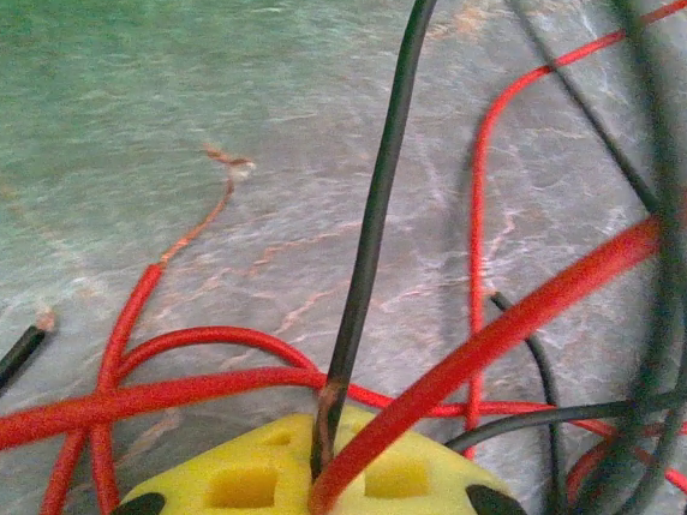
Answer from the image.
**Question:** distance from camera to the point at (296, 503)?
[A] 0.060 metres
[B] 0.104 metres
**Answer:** A

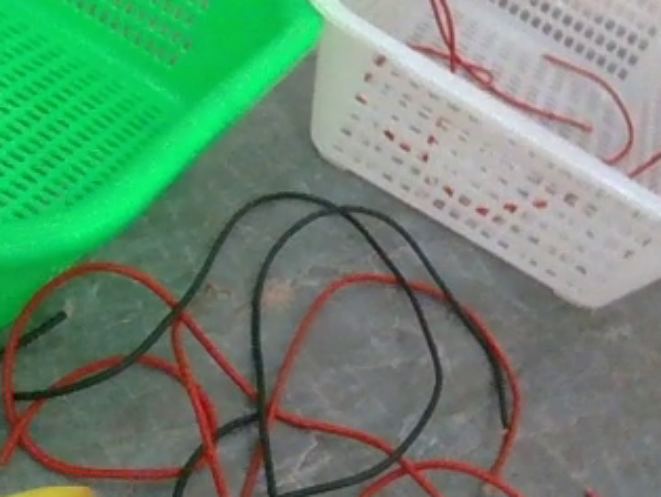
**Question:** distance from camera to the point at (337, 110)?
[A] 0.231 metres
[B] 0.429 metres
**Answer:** B

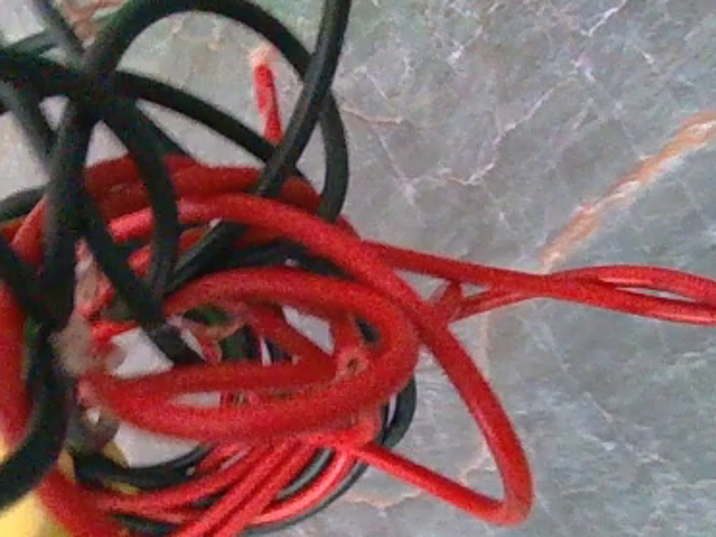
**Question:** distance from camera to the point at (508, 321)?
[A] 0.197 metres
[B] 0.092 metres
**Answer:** A

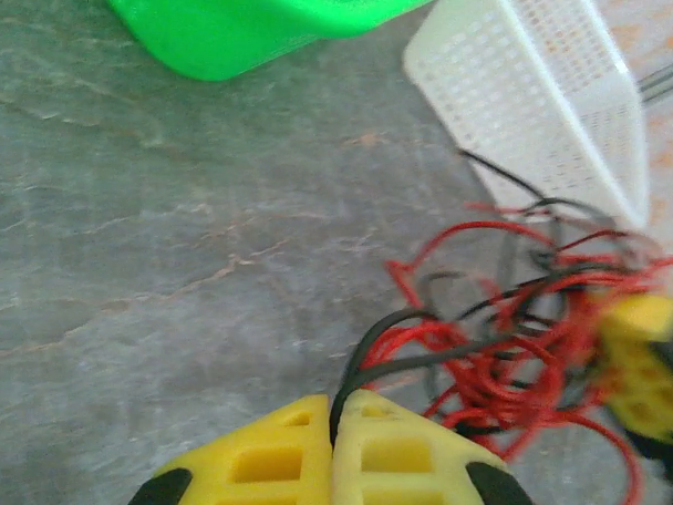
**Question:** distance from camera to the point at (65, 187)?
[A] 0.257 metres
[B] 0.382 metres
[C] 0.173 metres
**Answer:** C

